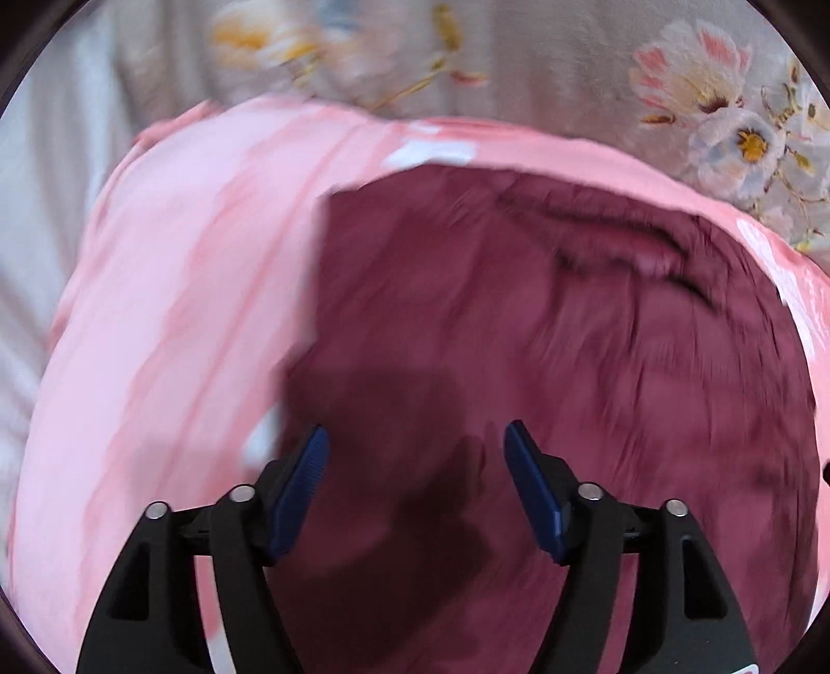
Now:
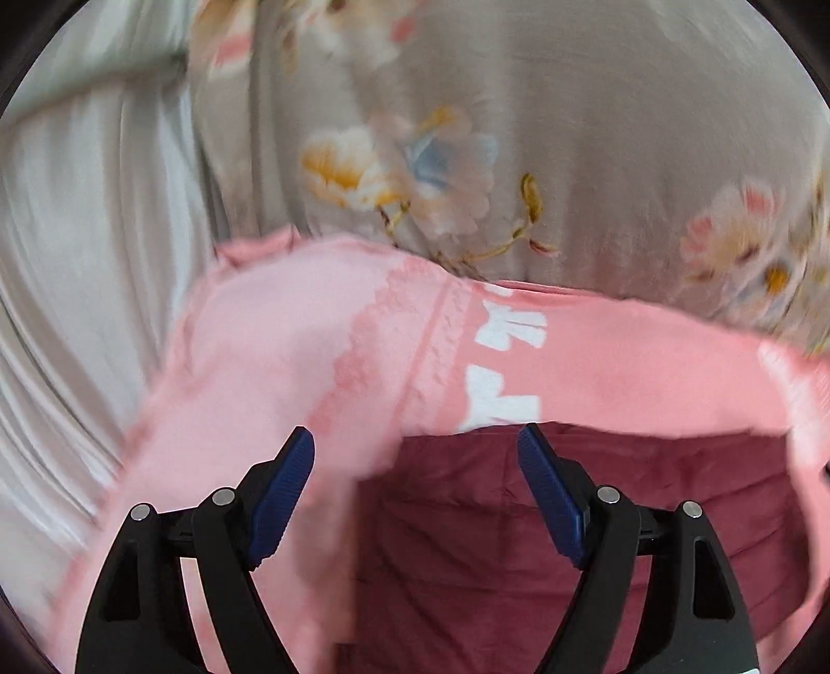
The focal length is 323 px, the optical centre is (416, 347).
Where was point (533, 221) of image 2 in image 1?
[454, 50]
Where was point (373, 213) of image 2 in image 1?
[281, 68]
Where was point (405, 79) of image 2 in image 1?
out of view
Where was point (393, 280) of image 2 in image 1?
[302, 120]
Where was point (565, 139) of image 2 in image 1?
out of view
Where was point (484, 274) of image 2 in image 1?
[406, 112]
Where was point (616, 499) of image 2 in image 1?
on the gripper
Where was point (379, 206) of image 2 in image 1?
[290, 61]
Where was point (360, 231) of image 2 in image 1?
[272, 89]
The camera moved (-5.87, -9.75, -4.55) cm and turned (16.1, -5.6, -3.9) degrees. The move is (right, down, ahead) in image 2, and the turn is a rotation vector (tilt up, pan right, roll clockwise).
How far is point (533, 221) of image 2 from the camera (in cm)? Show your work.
Same point in image 1: (454, 50)
Lens distortion: too large to triangulate
Depth by eye ≈ 37.9 cm
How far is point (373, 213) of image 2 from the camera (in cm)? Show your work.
Same point in image 1: (281, 68)
Lens distortion: too large to triangulate
Depth by eye ≈ 43.6 cm
